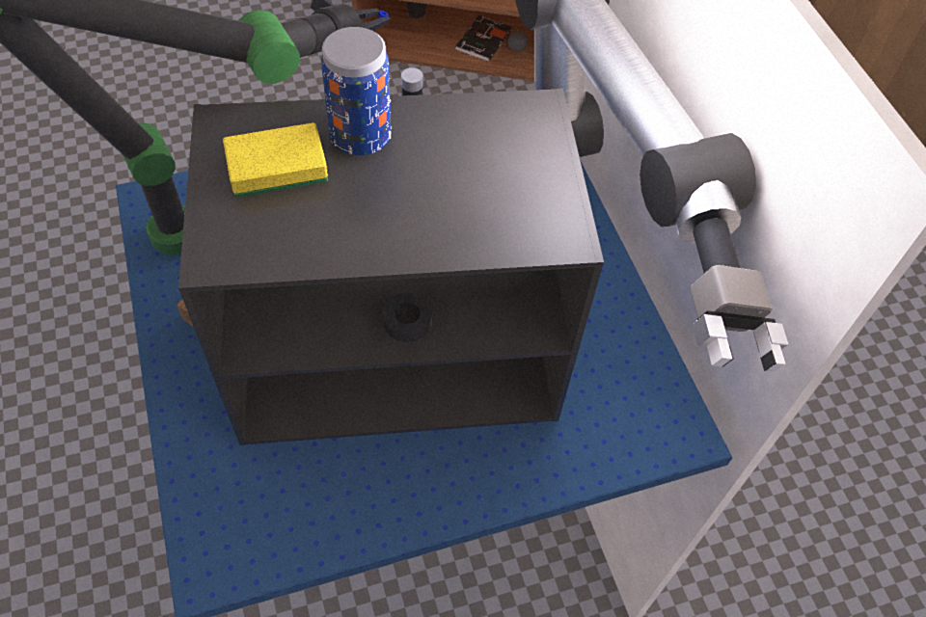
So how far is the sponge at pixel <275, 159> from the jar at pixel <357, 90> in centimetres? Answer in JSON.
Answer: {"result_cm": 12.5}
So how far is pixel <376, 308> from pixel <621, 114> in centimetres? Answer in JSON.
Answer: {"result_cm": 39.9}
So how far is pixel <566, 409> from pixel <673, 454> in centimetres? Answer in JSON.
Answer: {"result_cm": 16.3}
So how far is pixel <476, 596> from pixel <185, 7> in centimetres? Answer in JSON.
Answer: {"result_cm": 222.0}
Is the gap between the camera and pixel <476, 596> smaller than 400 cm? Answer in JSON.
Answer: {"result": true}
What's the depth of the sponge at pixel <275, 159> in this frame in centimetres? Answer in JSON.
Answer: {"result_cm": 100.6}
